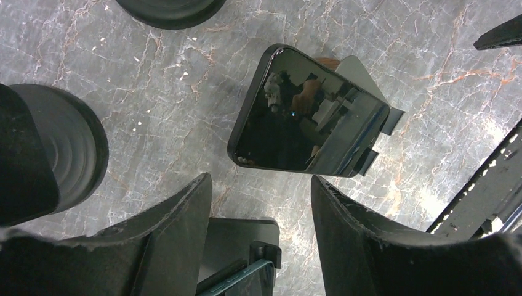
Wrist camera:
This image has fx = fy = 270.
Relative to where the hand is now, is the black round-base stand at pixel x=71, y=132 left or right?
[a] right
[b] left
b
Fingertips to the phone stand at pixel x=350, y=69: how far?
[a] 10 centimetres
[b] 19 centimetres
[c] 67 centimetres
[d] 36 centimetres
a
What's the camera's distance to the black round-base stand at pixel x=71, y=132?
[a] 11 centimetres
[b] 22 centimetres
b
